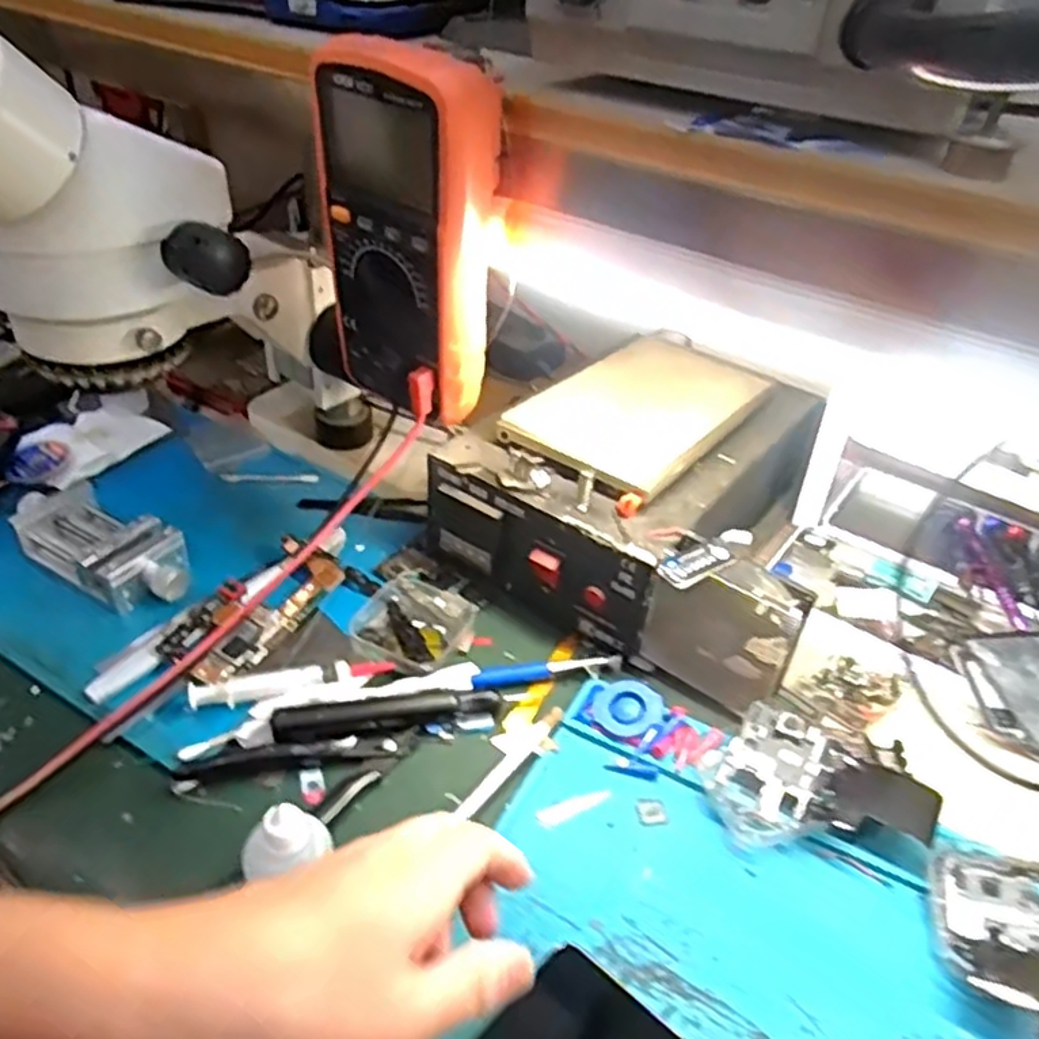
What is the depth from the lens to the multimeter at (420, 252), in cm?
42.8
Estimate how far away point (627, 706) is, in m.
0.464
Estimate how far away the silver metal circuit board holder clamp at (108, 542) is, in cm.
53.9
